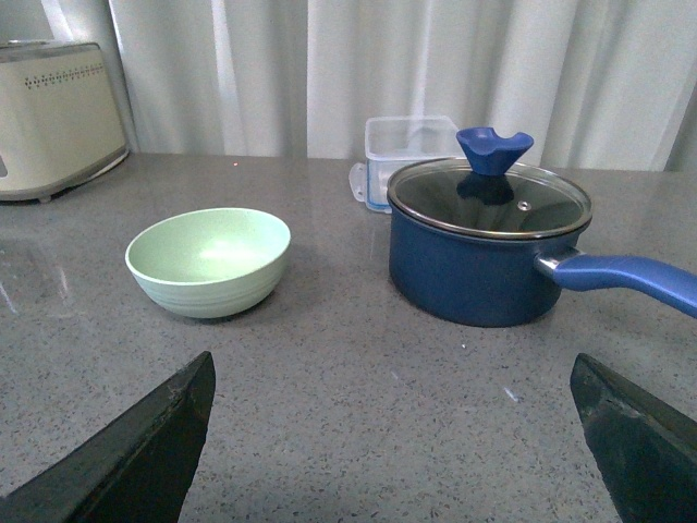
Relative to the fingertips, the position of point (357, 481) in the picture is lower.
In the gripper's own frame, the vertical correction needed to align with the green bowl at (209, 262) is 0.136 meters down.
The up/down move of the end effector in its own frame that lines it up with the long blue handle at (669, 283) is 0.060 meters down.
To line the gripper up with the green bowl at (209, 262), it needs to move 0.143 meters to the left.
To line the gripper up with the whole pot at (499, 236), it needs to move 0.096 meters to the right.
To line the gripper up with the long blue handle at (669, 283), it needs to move 0.172 meters to the right.
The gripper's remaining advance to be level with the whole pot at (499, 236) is 0.196 meters.
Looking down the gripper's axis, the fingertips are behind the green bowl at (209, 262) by 0.288 meters.
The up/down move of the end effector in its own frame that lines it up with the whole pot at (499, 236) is 0.064 meters down.
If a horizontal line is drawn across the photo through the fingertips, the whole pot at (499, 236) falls above it.
